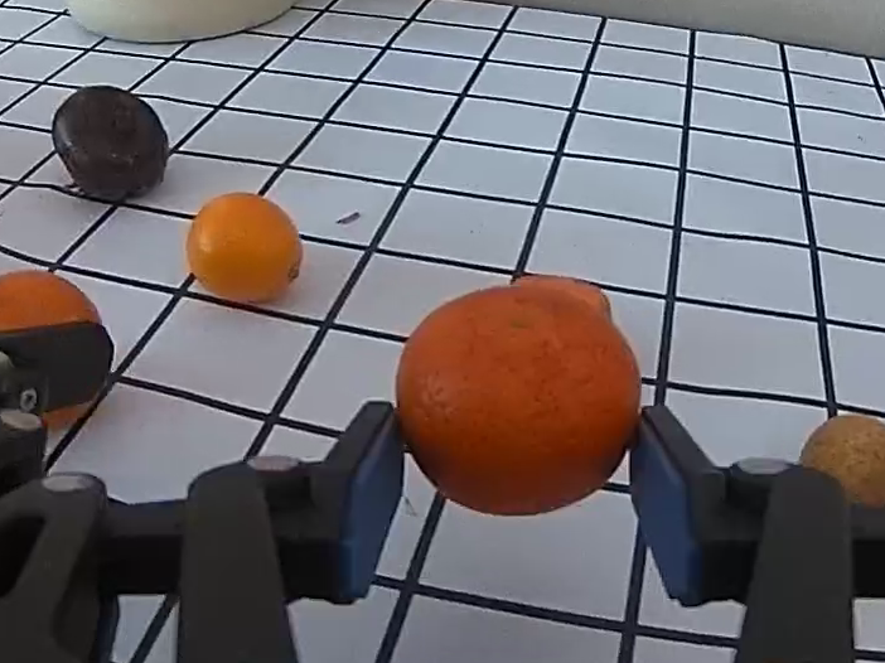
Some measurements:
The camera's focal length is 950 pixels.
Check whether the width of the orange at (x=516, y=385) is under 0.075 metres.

Yes

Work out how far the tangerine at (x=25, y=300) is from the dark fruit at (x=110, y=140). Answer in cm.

Approx. 10.9 centimetres

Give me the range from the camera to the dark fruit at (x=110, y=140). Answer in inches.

Approx. 11.7 inches

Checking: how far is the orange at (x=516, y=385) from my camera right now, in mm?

Approx. 134 millimetres

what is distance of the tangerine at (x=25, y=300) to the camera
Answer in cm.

Approx. 20.0 centimetres

